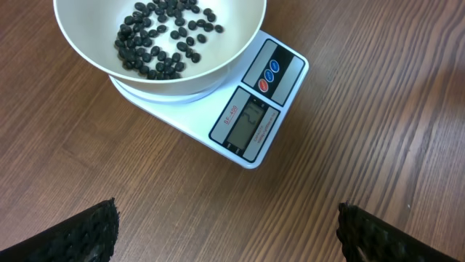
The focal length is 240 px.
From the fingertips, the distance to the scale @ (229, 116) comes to 166 millimetres.
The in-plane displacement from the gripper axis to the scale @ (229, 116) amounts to 3 millimetres to the left and 24 millimetres down.
